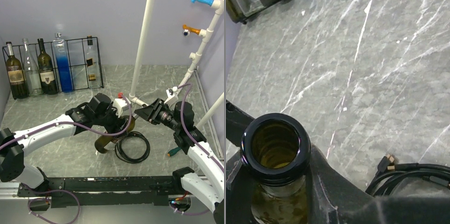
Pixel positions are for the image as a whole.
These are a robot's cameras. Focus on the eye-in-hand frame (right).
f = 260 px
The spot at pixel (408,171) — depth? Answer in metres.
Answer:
Estimated at 0.314 m.
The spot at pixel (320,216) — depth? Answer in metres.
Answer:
Estimated at 0.066 m.
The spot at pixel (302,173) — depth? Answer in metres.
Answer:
Estimated at 0.120 m.
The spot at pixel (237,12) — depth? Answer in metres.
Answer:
Estimated at 0.676 m.
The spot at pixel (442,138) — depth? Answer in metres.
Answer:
Estimated at 0.314 m.
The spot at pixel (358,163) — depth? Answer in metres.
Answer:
Estimated at 0.381 m.
